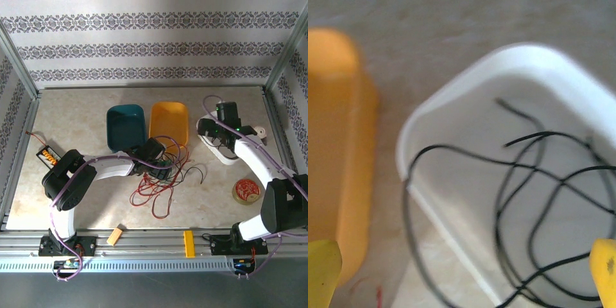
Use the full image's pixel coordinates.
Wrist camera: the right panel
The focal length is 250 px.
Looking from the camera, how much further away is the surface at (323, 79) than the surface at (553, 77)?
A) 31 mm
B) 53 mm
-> B
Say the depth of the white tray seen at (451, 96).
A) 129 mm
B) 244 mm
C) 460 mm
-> B
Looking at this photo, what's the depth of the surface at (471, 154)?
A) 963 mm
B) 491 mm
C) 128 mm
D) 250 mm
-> D
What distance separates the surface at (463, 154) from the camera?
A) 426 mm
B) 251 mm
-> B
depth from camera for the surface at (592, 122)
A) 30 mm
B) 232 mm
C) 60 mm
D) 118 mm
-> B
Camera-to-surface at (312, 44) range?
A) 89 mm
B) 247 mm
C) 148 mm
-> B
